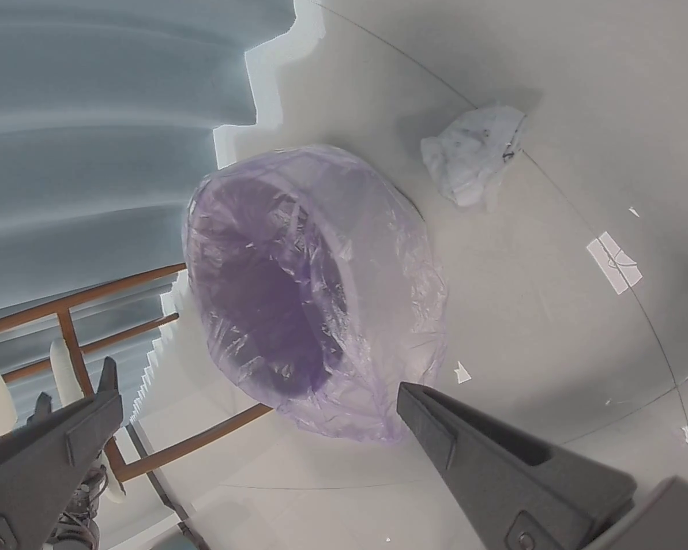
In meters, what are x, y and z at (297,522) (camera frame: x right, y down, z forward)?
(-0.107, 0.843, 0.856)

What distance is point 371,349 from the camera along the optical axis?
0.684 feet

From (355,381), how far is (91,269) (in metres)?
0.587

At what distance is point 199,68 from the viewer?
13.99 inches

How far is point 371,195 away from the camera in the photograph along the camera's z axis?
0.680ft

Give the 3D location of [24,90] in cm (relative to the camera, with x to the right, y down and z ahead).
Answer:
(-34.5, -21.0, 17.1)

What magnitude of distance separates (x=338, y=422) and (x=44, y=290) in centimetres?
59.4

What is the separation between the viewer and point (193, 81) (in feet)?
1.155

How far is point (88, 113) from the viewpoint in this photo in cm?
24.9

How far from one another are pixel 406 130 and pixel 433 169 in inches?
3.45

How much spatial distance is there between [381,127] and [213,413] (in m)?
1.096

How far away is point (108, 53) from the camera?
0.244 meters

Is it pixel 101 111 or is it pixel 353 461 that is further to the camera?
pixel 353 461

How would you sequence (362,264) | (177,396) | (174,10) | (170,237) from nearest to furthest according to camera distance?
(362,264) → (174,10) → (170,237) → (177,396)

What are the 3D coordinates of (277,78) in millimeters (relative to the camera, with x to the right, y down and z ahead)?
(-100, -338, 443)

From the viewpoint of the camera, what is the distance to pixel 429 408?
0.087 meters

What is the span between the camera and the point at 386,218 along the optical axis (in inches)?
8.29

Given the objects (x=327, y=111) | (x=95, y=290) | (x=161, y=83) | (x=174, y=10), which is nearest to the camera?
(x=174, y=10)

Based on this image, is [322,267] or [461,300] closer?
[322,267]

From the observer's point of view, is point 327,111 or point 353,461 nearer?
point 327,111

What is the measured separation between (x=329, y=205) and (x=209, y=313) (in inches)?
8.60

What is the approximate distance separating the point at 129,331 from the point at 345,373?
91.1 centimetres

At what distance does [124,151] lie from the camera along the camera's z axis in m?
0.401
